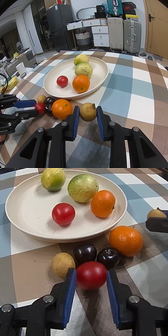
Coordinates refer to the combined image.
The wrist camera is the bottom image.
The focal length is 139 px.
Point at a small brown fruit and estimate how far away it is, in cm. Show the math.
Location: (63, 265)
Edge pixels: (53, 273), (71, 255)
Size in pixels = √((71 - 53)² + (273 - 255)²) = 25 px
Actual size ≈ 2.9 cm
Depth = focal length × actual size / size in pixels = 139 × 2.9 / 25 = 16.1 cm
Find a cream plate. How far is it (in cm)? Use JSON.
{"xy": [23, 214], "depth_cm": 22.7}
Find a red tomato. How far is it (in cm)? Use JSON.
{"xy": [91, 278], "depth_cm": 13.6}
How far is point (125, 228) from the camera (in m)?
0.180
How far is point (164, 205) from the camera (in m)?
0.307
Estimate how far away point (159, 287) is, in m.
0.166
